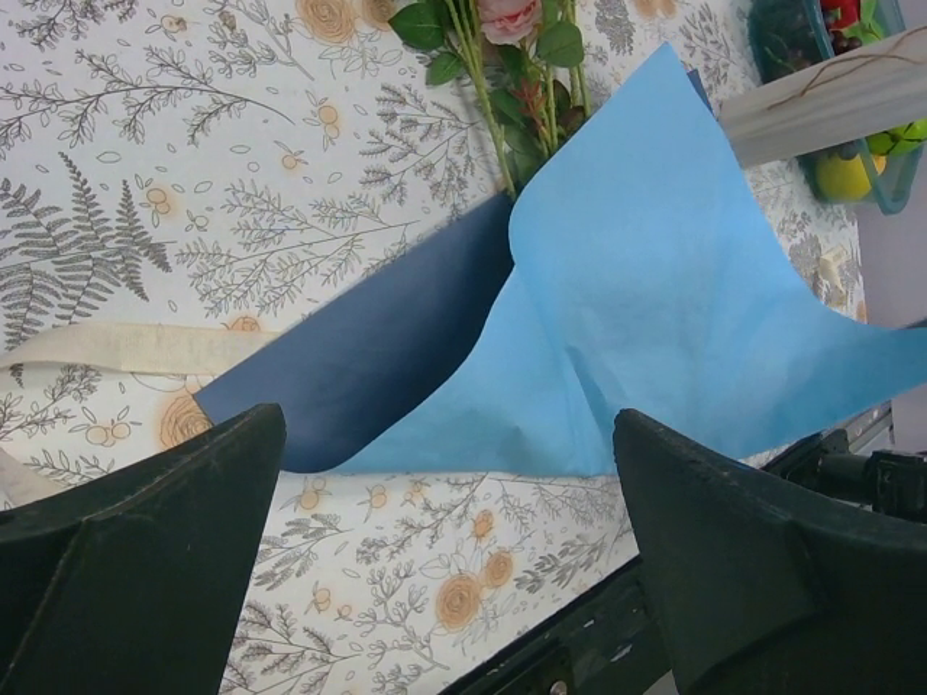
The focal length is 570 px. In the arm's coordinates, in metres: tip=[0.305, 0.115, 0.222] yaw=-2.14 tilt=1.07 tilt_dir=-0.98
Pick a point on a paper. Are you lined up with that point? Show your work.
Paper: pixel (652, 297)
Going straight down, the gripper lands at: (231, 401)
Offset right in the picture ≈ 0.281 m
Offset up in the picture ≈ 0.075 m
Picture right, in the arm's axes = (cos(yaw), sin(yaw)) = (cos(-2.14), sin(-2.14)) = (-0.539, -0.842)
Picture up, in the arm's axes = (-sin(yaw), cos(yaw)) = (0.842, -0.539)
Move = offset right · picture right + offset up · picture up = 0.281 · (-0.539, -0.842) + 0.075 · (0.842, -0.539) = (-0.088, -0.277) m
New position = tip + move = (0.305, 0.115) + (-0.088, -0.277) = (0.217, -0.162) m
Distance to move = √((-0.088)² + (-0.277)²) = 0.291 m
Lined up (within 0.02 m)? 0.291 ≥ 0.02, so no
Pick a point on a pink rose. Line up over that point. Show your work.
Pink rose: pixel (510, 28)
Going straight down, the gripper lands at: (231, 401)
Offset right in the picture ≈ 0.170 m
Offset up in the picture ≈ 0.260 m
Picture right, in the arm's axes = (cos(yaw), sin(yaw)) = (cos(-2.14), sin(-2.14)) = (-0.539, -0.842)
Picture up, in the arm's axes = (-sin(yaw), cos(yaw)) = (0.842, -0.539)
Move = offset right · picture right + offset up · picture up = 0.170 · (-0.539, -0.842) + 0.260 · (0.842, -0.539) = (0.127, -0.283) m
New position = tip + move = (0.305, 0.115) + (0.127, -0.283) = (0.432, -0.168) m
Distance to move = √(0.127² + (-0.283)²) = 0.310 m
Lined up before moving (within 0.02 m)? 0.310 ≥ 0.02, so no
